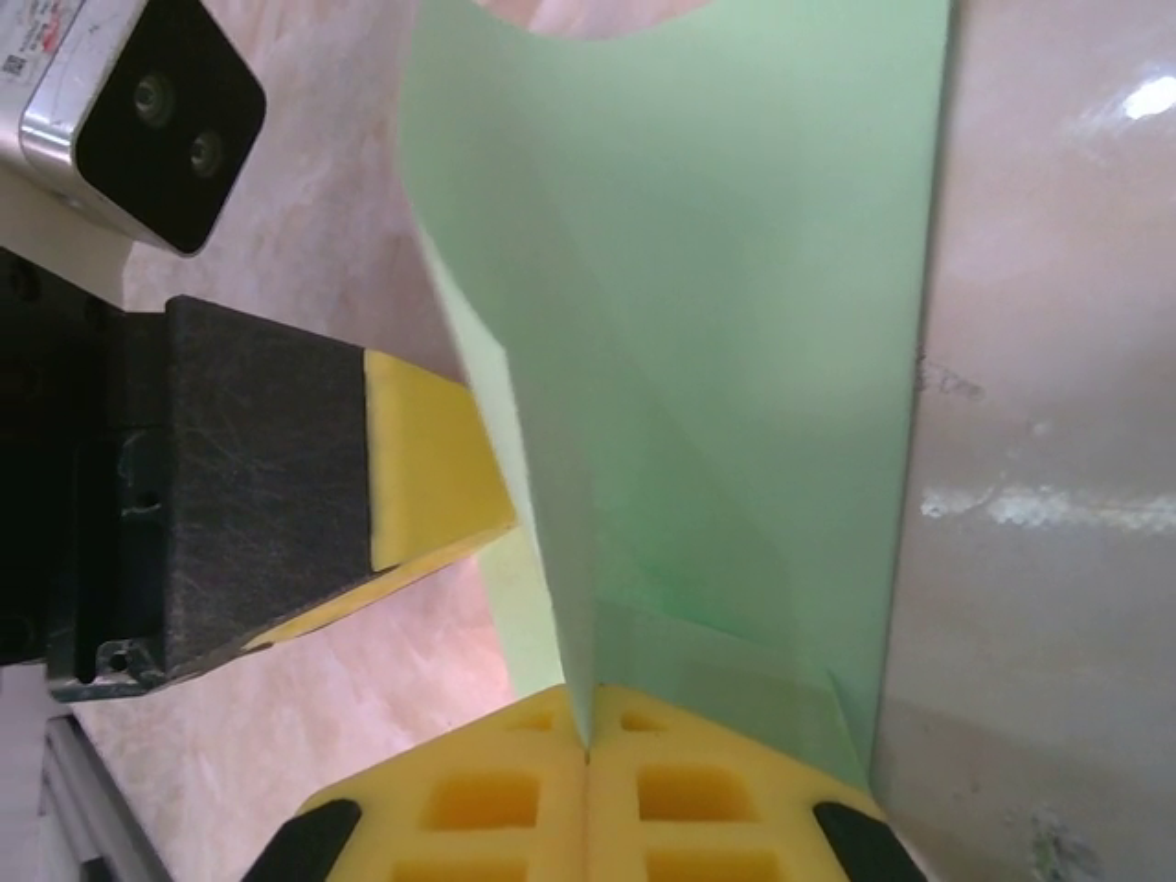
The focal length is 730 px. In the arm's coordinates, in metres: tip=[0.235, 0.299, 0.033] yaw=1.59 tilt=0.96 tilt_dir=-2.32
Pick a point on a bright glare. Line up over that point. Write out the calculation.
Bright glare: at (1136, 109)
Where the gripper would land: (707, 696)
Offset right in the picture ≈ 0.060 m
Offset up in the picture ≈ 0.067 m
Picture right, in the arm's axes = (cos(yaw), sin(yaw)) = (cos(1.59), sin(1.59)) = (-0.019, 1.000)
Picture up, in the arm's axes = (-sin(yaw), cos(yaw)) = (-1.000, -0.019)
Move = offset right × picture right + offset up × picture up = 0.060 × (-0.019, 1.000) + 0.067 × (-1.000, -0.019) = (-0.068, 0.059) m
New position = tip + move = (0.235, 0.299) + (-0.068, 0.059) = (0.167, 0.358) m
Distance to move = √((-0.068)² + 0.059²) = 0.090 m
Lined up before the move (within 0.02 m)? 0.090 ≥ 0.02, so no
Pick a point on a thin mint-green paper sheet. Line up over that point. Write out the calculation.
Thin mint-green paper sheet: at (671, 215)
Where the gripper would land: (707, 696)
Offset right in the picture ≈ 0.004 m
Offset up in the picture ≈ 0.072 m
Picture right, in the arm's axes = (cos(yaw), sin(yaw)) = (cos(1.59), sin(1.59)) = (-0.019, 1.000)
Picture up, in the arm's axes = (-sin(yaw), cos(yaw)) = (-1.000, -0.019)
Move = offset right × picture right + offset up × picture up = 0.004 × (-0.019, 1.000) + 0.072 × (-1.000, -0.019) = (-0.072, 0.003) m
New position = tip + move = (0.235, 0.299) + (-0.072, 0.003) = (0.163, 0.302) m
Distance to move = √((-0.072)² + 0.003²) = 0.072 m
Lined up before the move (within 0.02 m)? 0.072 ≥ 0.02, so no
